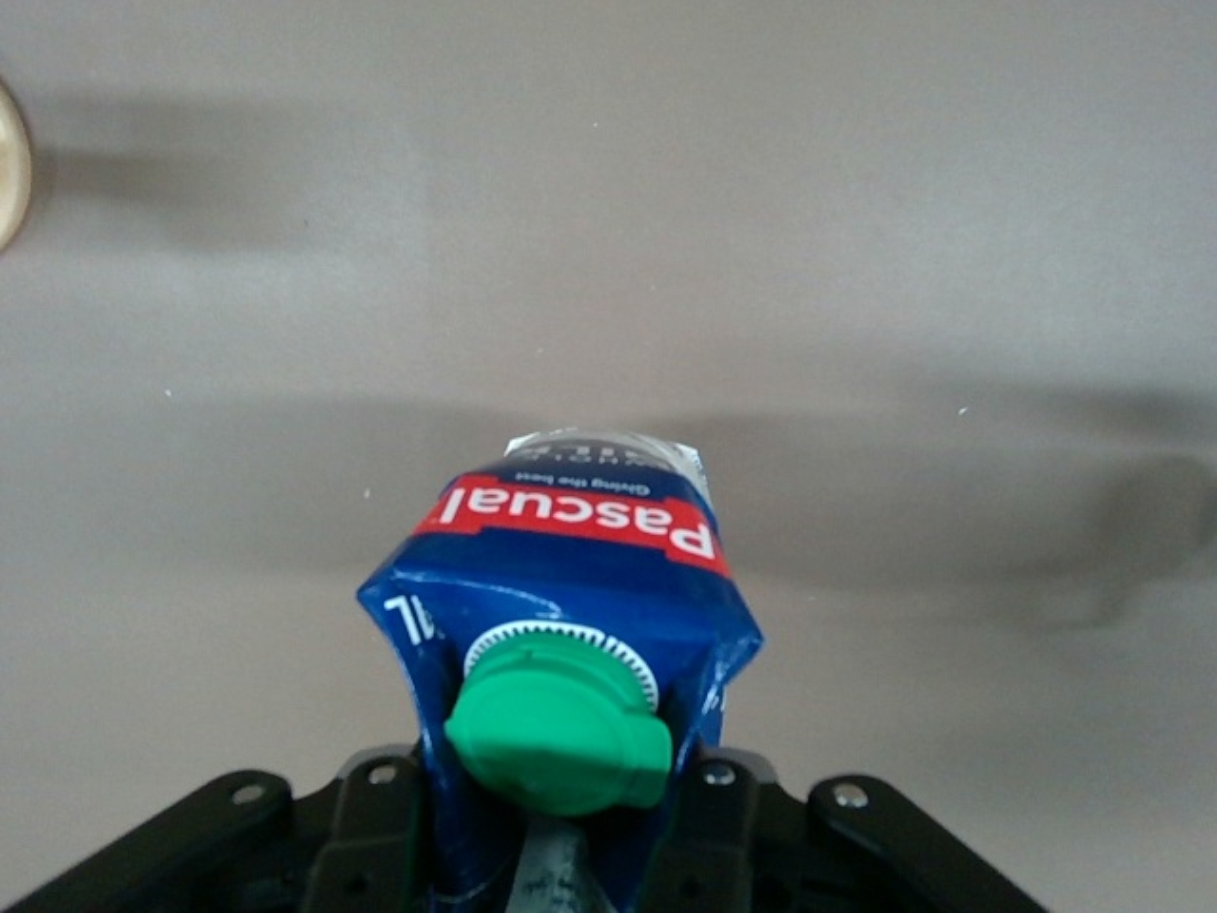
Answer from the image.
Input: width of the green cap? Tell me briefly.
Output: About 1.4 inches.
